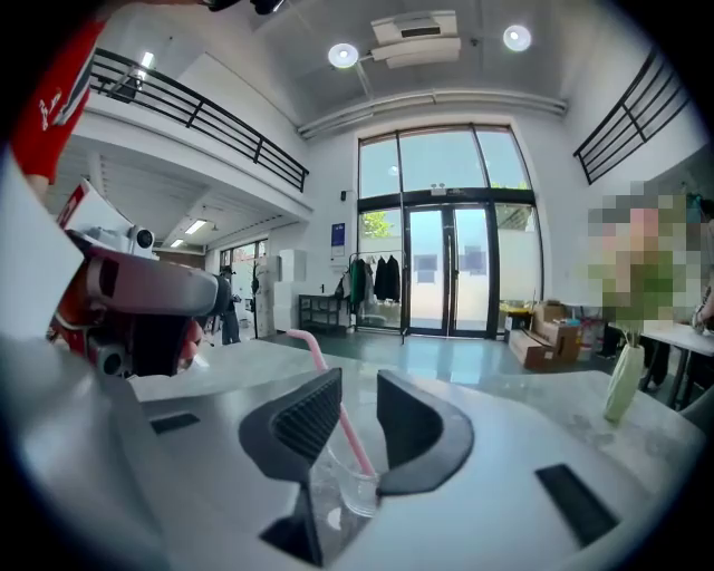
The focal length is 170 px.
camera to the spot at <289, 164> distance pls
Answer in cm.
302.6 centimeters
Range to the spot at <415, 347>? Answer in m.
2.425 meters
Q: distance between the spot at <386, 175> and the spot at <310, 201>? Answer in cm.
170.5 centimeters
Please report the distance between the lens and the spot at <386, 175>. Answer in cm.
307.3 centimeters
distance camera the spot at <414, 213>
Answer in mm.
2927 millimeters
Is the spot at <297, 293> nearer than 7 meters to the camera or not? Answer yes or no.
yes
